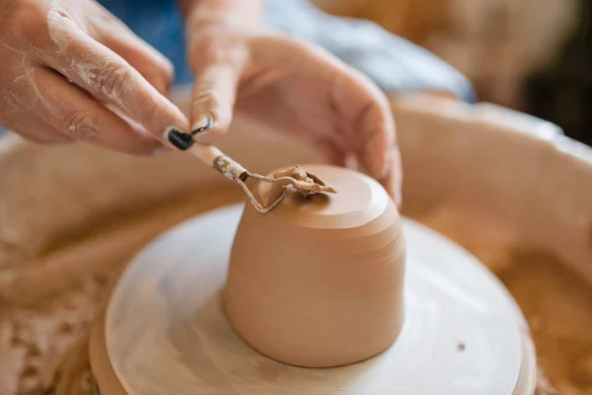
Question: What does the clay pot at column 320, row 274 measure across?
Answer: 9.7 centimetres.

